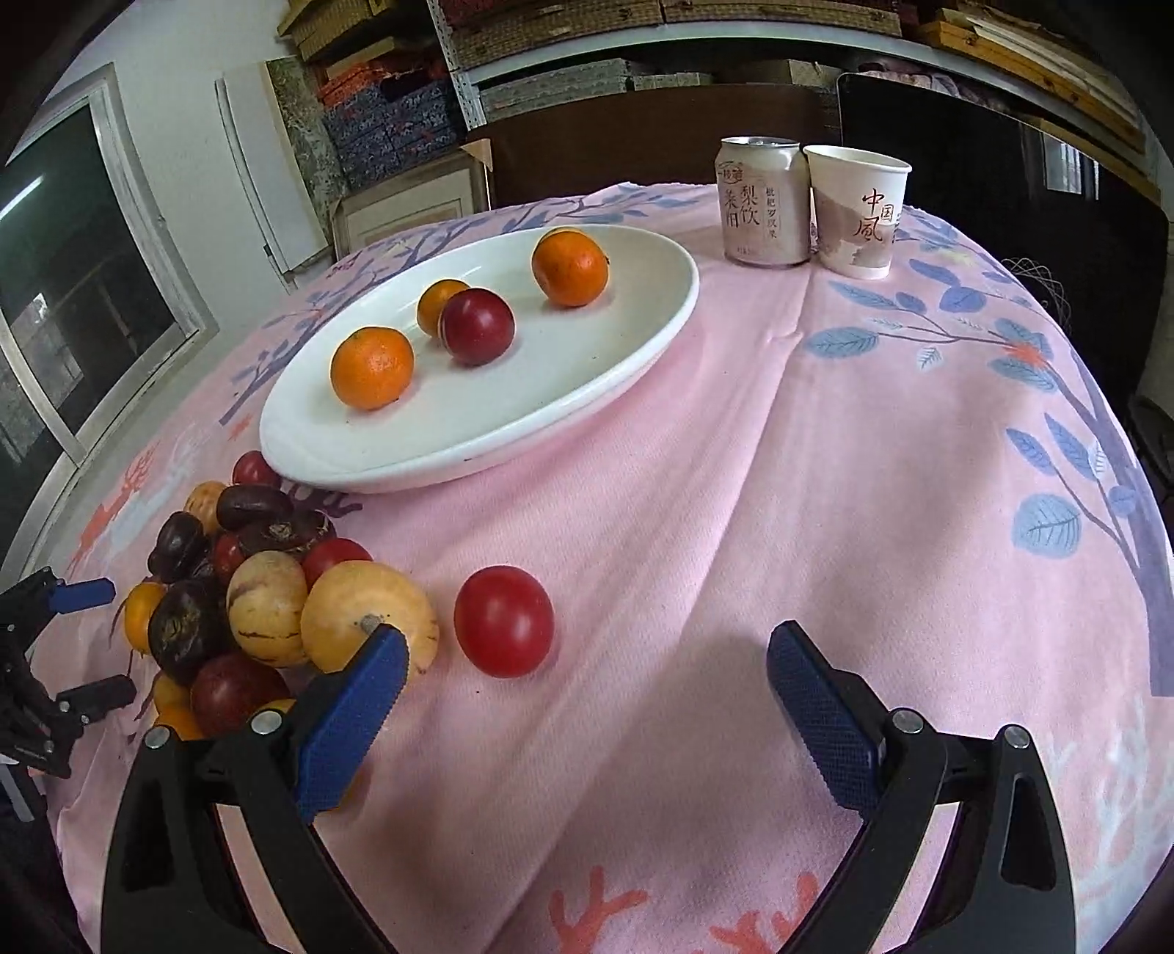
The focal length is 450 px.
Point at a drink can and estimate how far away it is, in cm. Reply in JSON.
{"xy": [764, 202], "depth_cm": 22.5}
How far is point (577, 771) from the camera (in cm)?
10.2
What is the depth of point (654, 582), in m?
0.14
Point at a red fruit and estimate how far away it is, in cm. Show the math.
Position in the image: (503, 621)
Edge pixels: (453, 622), (555, 622)
Size in pixels = 555 - 453 = 102 px
Real size ≈ 2.8 cm
Depth = focal length · real size / size in pixels = 450 · 2.8 / 102 = 12.4 cm
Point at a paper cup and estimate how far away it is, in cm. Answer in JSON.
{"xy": [855, 210], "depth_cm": 19.6}
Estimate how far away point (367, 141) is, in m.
1.01
